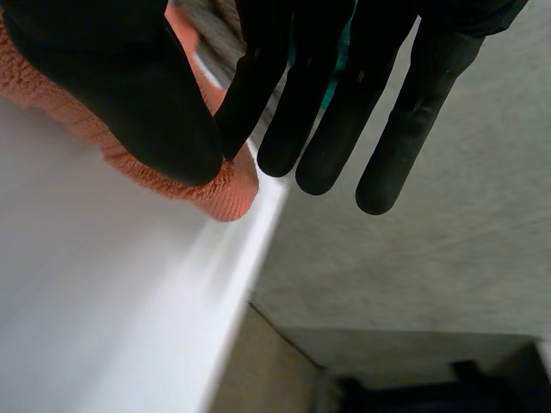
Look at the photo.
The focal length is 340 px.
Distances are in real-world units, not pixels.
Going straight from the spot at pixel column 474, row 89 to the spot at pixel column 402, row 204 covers 29.6cm.
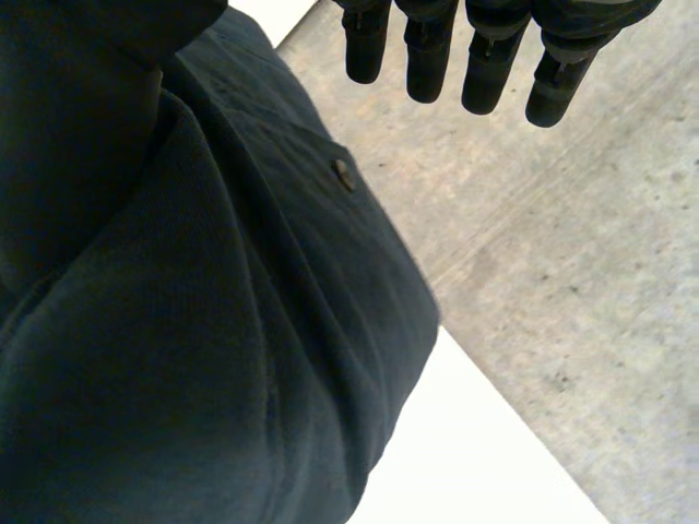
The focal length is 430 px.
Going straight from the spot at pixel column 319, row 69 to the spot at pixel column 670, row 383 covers 74.0cm.
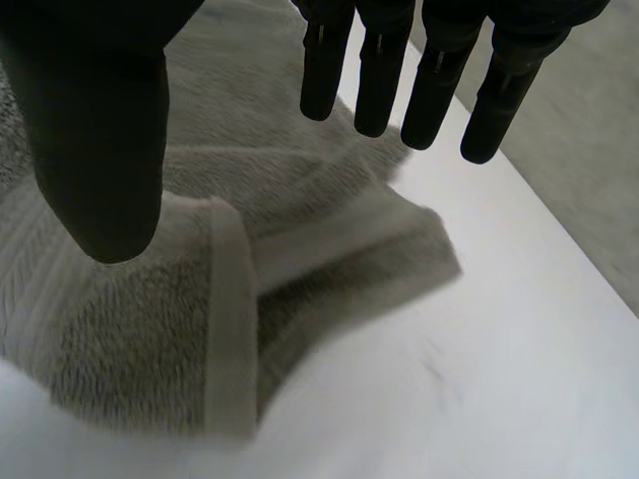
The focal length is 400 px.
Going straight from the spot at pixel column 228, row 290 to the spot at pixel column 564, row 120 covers 49.4cm.
